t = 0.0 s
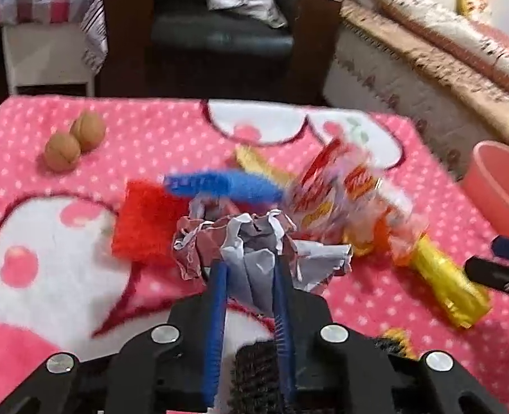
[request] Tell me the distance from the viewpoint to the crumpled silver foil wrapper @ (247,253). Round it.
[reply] ~13 cm
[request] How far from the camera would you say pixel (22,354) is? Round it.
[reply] ~15 cm
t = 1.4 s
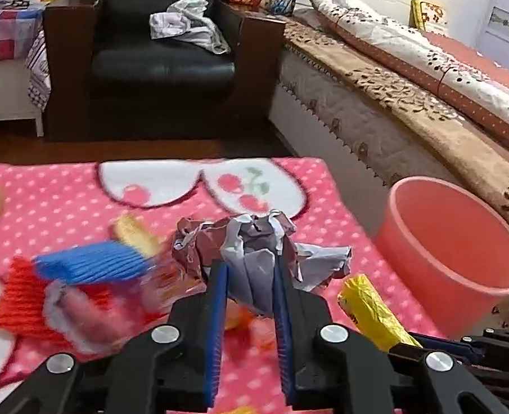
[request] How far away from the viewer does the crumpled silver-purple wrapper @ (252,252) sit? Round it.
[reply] ~13 cm
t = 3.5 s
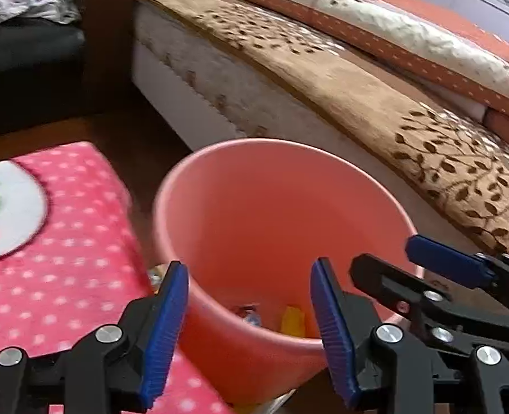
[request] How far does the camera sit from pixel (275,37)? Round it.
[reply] ~70 cm
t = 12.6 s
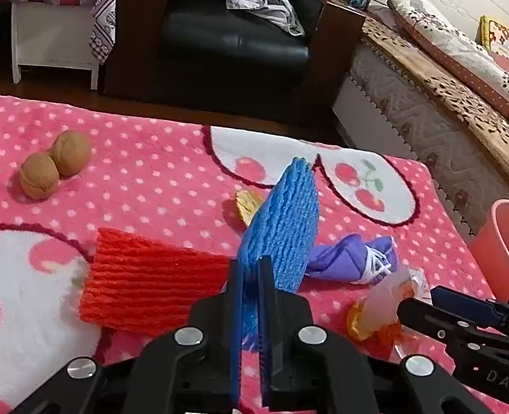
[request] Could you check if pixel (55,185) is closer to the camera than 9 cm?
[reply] no
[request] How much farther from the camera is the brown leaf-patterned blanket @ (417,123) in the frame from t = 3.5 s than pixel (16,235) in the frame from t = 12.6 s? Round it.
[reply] 32 cm
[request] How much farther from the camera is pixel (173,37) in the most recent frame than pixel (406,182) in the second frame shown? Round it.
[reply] 59 cm
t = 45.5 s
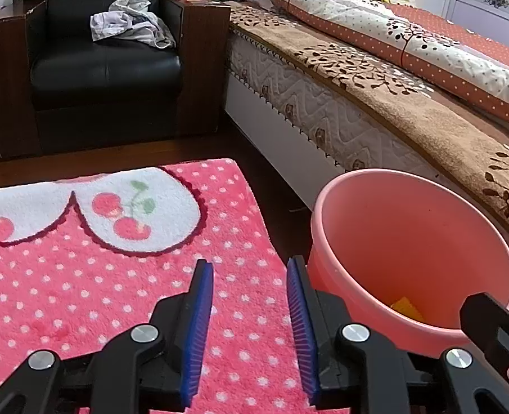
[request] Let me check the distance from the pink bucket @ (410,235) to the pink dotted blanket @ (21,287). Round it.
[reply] ~42 cm
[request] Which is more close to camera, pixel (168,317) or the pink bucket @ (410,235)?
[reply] pixel (168,317)
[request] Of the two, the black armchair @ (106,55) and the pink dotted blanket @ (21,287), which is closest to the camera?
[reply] the pink dotted blanket
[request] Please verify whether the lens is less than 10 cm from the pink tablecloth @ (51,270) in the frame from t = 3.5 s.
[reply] no
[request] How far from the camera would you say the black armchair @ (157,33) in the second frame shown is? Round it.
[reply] ~122 cm
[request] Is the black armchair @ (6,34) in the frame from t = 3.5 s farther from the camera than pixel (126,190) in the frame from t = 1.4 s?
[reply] yes
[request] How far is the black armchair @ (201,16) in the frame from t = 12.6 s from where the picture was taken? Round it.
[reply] ~107 cm
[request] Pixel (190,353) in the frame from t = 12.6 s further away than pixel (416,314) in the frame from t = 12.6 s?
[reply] no
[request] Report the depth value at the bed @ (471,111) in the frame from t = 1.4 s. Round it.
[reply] ~83 cm
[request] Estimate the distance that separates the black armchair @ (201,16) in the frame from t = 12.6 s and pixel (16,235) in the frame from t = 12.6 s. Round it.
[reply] ~111 cm
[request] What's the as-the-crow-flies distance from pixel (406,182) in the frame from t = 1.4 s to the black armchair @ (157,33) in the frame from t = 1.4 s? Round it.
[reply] ~118 cm
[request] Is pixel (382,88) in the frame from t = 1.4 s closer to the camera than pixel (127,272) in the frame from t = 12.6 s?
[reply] no
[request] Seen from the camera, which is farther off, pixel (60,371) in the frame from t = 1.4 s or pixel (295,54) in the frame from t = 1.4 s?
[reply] pixel (295,54) in the frame from t = 1.4 s
